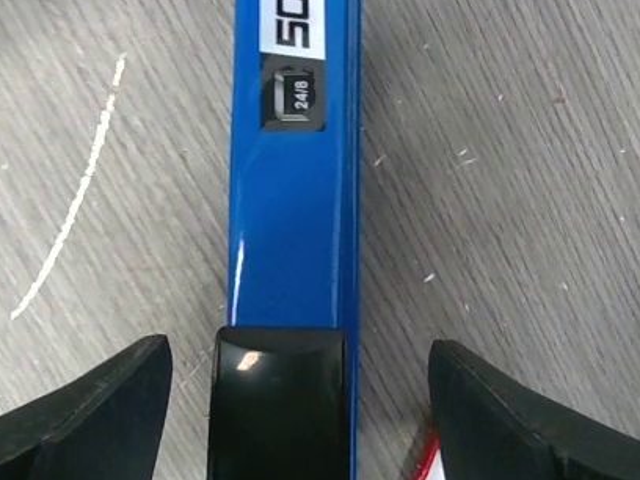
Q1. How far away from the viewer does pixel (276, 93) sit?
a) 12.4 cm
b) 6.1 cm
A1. a) 12.4 cm

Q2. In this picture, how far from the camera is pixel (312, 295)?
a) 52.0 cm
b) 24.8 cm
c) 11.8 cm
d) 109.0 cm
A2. c) 11.8 cm

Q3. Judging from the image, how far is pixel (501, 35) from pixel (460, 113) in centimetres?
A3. 2.2 cm

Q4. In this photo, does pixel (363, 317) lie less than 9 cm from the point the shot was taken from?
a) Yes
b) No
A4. b) No

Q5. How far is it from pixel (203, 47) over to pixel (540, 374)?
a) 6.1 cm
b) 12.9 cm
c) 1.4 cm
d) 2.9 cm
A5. b) 12.9 cm

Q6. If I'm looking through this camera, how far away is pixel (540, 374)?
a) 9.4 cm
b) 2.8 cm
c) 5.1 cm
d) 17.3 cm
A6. d) 17.3 cm

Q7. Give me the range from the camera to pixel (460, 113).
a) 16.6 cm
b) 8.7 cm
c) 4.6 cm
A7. a) 16.6 cm

